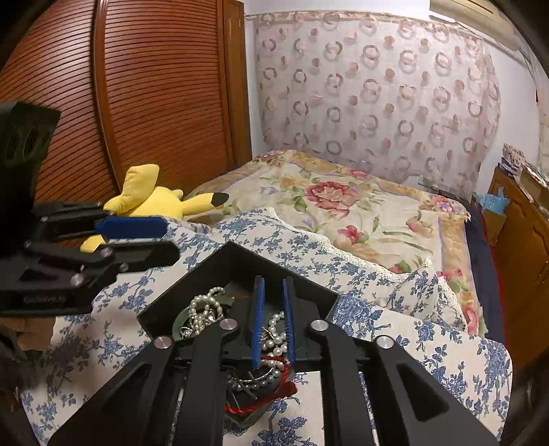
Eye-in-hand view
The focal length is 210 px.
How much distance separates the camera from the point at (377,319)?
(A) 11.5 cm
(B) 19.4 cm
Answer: B
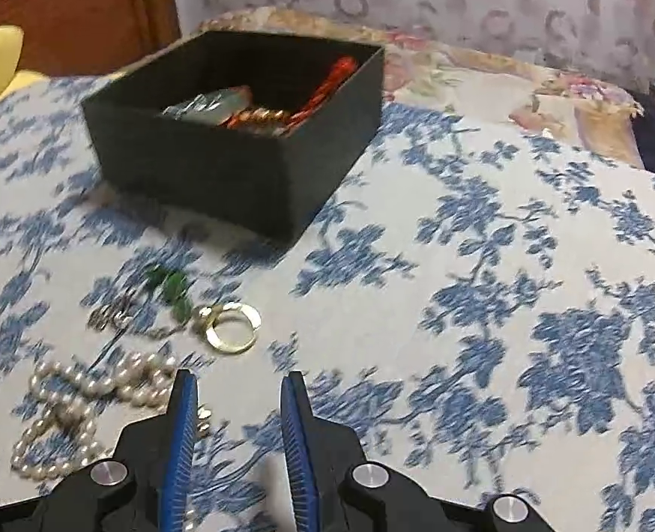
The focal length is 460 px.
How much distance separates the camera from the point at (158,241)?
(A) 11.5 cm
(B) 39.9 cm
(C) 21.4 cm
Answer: C
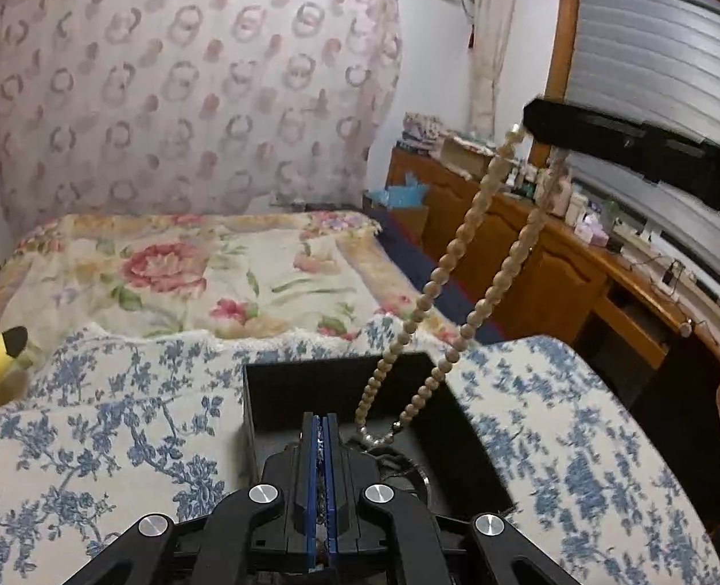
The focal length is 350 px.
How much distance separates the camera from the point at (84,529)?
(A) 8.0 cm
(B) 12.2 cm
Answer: B
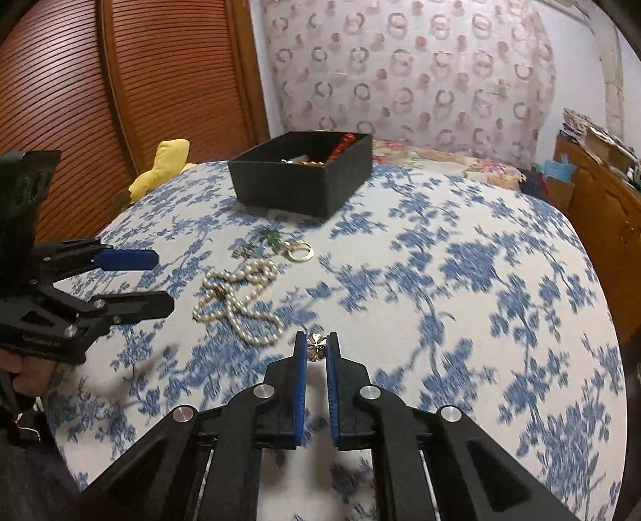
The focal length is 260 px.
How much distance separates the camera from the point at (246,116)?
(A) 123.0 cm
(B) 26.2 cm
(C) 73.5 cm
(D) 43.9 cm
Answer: A
